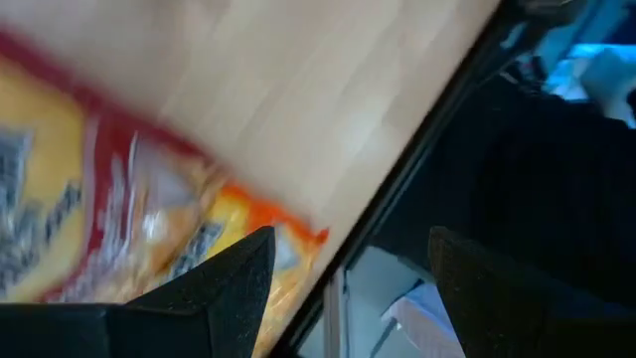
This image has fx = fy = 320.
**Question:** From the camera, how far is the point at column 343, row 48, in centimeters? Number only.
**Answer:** 23.0

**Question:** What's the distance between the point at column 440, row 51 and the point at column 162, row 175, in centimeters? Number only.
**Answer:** 25.0

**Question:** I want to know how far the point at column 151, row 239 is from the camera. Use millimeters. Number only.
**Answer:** 164

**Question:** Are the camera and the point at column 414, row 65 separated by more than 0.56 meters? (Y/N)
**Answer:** N

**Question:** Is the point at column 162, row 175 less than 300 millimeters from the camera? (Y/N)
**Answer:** Y

